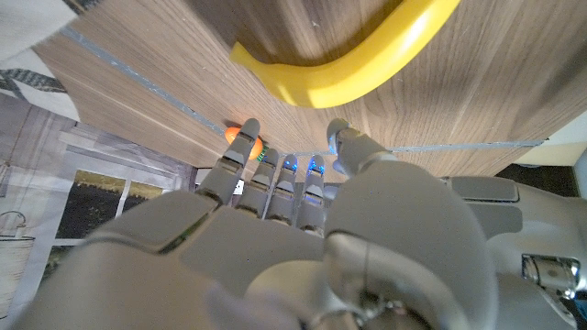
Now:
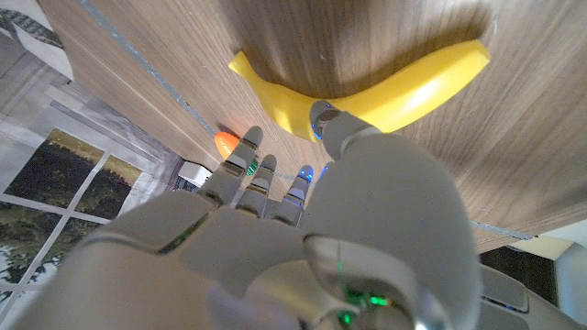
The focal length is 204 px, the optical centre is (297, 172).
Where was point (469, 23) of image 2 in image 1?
out of view
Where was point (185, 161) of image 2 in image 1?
[198, 169]
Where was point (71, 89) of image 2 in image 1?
[80, 130]
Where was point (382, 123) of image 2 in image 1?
[382, 69]
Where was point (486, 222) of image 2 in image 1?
[497, 140]
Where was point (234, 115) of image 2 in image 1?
[238, 108]
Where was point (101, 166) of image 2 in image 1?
[126, 193]
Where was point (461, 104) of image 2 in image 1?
[453, 29]
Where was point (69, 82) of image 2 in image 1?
[76, 123]
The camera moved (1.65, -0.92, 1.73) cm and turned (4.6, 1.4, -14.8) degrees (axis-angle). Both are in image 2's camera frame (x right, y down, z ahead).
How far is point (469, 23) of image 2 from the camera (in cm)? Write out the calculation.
Match in image 1: out of view, so can't triangulate
Depth ≈ 10.5 cm
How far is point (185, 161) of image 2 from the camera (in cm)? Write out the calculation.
Match in image 1: (198, 169)
Lens distortion: small
Without the rotation = (198, 169) rotated by (-4.6, -1.4, 14.8) degrees = (194, 159)
Shift in x = 194 - 185 = 9 px, too small to triangulate
Depth ≈ 61.1 cm
